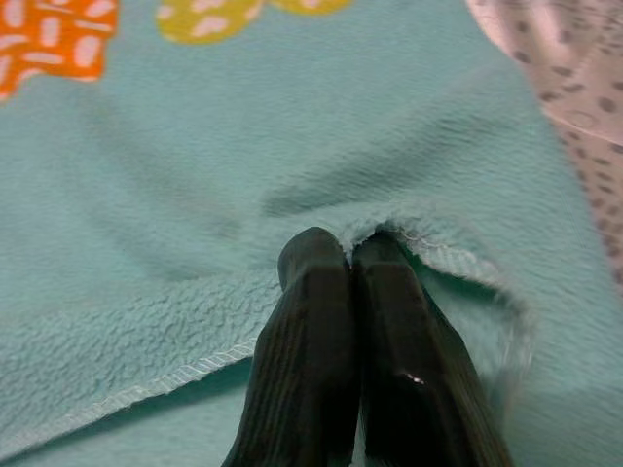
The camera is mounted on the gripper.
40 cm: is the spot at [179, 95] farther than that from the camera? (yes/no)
no
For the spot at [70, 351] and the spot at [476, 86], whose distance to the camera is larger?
the spot at [476, 86]
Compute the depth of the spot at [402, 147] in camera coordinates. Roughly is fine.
11 cm
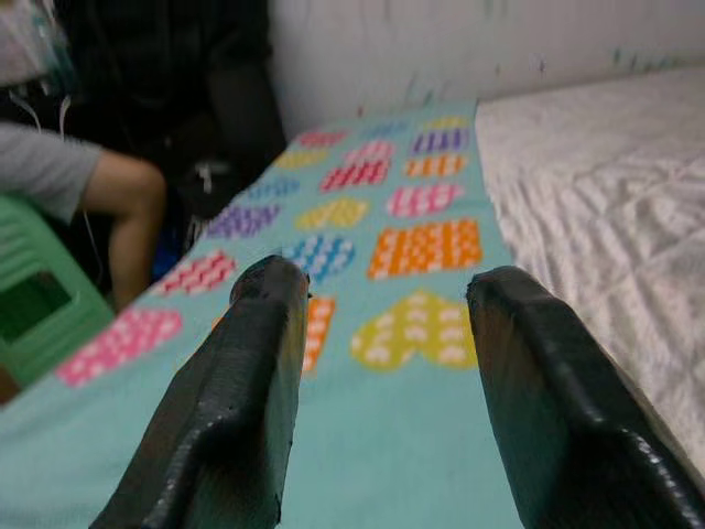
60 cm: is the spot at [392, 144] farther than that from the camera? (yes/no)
yes
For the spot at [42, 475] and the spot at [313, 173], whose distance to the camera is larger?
the spot at [313, 173]
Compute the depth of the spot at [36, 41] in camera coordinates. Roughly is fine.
128 cm
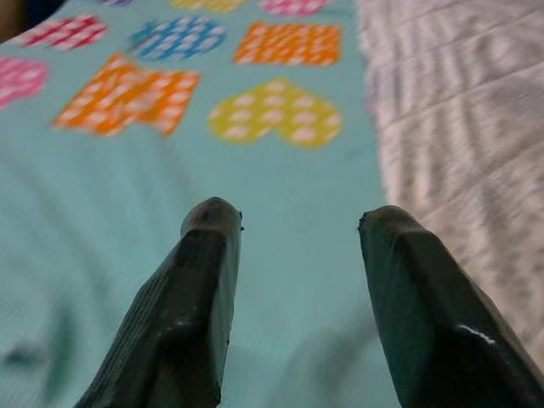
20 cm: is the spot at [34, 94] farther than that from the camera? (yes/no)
yes
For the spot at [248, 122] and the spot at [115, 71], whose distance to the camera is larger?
the spot at [115, 71]
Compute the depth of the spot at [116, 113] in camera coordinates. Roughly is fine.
34 cm
